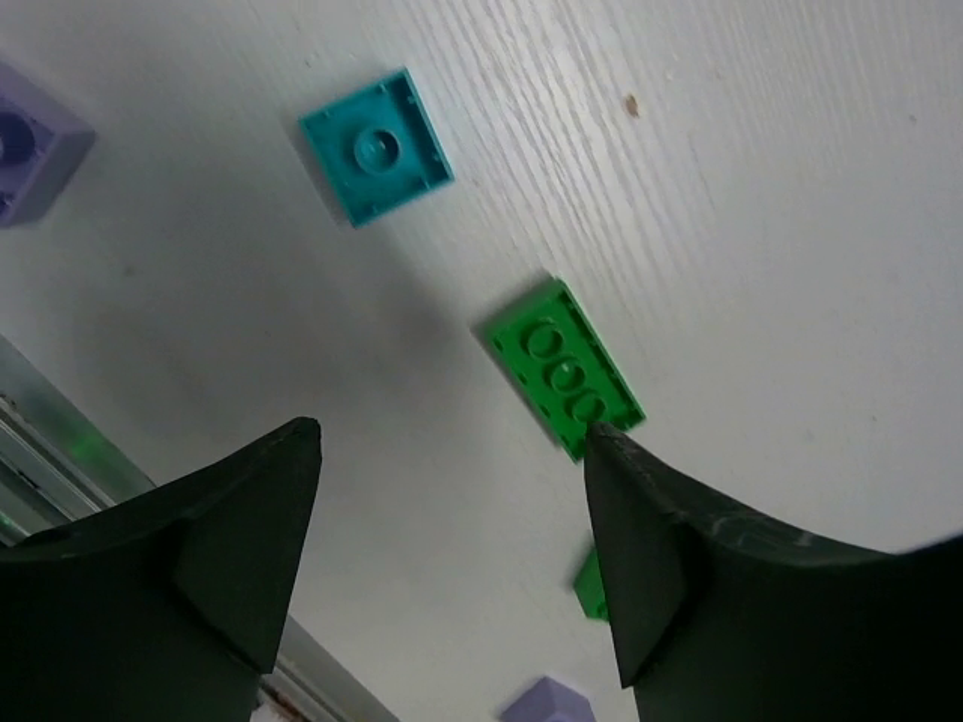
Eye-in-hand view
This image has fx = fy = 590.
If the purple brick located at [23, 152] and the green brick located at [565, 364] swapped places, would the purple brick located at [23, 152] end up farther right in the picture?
yes
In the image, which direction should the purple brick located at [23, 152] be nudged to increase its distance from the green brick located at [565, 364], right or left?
left
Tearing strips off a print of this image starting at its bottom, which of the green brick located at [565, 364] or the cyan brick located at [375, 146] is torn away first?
the green brick
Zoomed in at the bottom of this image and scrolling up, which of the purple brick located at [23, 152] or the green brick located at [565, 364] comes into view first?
the green brick
